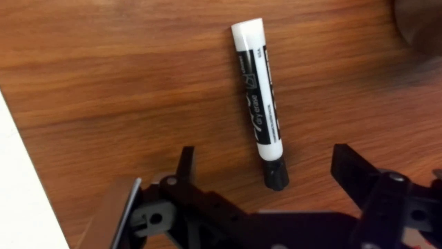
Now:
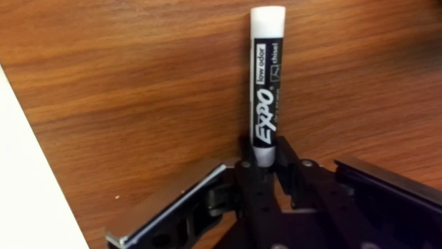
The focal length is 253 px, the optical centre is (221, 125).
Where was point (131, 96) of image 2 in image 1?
[125, 103]
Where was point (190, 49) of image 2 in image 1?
[185, 61]
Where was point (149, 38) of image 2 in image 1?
[147, 50]
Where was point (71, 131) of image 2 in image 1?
[62, 136]
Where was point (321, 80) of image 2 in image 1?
[300, 95]
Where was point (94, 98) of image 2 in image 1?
[88, 104]
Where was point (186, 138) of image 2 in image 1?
[176, 144]
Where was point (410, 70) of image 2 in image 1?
[373, 89]
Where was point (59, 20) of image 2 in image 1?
[58, 27]
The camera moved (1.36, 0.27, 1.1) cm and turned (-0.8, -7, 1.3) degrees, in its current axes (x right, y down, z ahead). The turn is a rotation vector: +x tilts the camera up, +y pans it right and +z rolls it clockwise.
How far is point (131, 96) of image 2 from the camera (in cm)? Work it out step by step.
Same point in image 1: (125, 103)
Lens distortion: small
Without the rotation = (125, 103) rotated by (0.8, 7, -1.3) degrees = (158, 102)
Parallax in x = 158 - 131 = 27 px
Pixels from centre = 158 - 221 = -63 px
Depth = (focal length · move right - pixels from centre · move ahead) / parallax = (253 · 1.36 - (-63) · 1.1) / 27 = (344.08 - (-69.3)) / 27 = 413.38 / 27 = 15.3 cm
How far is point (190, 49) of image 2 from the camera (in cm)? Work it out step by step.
Same point in image 1: (185, 61)
Lens distortion: small
Without the rotation = (185, 61) rotated by (0.8, 7, -1.3) degrees = (215, 58)
Parallax in x = 215 - 190 = 25 px
Pixels from centre = 215 - 221 = -6 px
Depth = (focal length · move right - pixels from centre · move ahead) / parallax = (253 · 1.36 - (-6) · 1.1) / 25 = (344.08 - (-6.6)) / 25 = 350.68 / 25 = 14.0 cm
